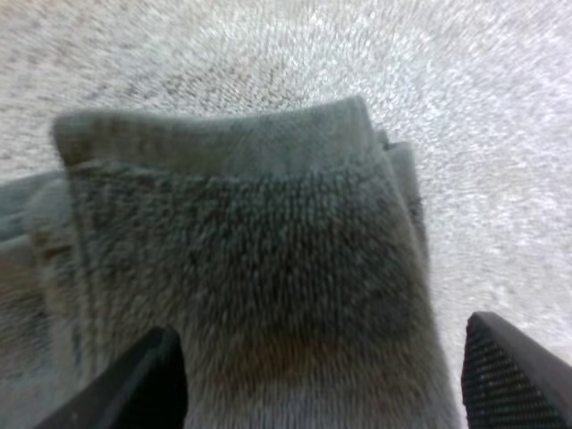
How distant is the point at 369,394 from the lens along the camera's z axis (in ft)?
0.412

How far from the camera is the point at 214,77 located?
0.189 m

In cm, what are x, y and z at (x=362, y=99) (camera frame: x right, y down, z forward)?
(2.2, -4.3, 18.7)

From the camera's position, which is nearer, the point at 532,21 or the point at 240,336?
the point at 240,336

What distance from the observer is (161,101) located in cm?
19.0

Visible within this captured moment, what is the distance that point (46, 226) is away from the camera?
5.29 inches

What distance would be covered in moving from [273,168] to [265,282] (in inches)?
1.00

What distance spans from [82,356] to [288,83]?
4.30 inches

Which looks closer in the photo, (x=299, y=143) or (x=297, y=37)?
(x=299, y=143)

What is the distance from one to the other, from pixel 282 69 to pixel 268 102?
0.040ft

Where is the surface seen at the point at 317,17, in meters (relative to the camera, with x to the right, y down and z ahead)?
(0.007, -0.070, 0.187)

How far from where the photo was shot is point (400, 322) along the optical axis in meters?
0.124

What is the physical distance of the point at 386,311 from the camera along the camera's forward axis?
123 millimetres

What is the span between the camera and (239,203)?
0.118 m

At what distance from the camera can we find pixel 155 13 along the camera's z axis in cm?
18.7

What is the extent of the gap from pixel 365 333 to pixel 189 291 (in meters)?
0.041

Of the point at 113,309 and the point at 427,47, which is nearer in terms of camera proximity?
the point at 113,309

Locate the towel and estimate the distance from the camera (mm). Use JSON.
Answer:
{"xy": [242, 269], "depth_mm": 121}
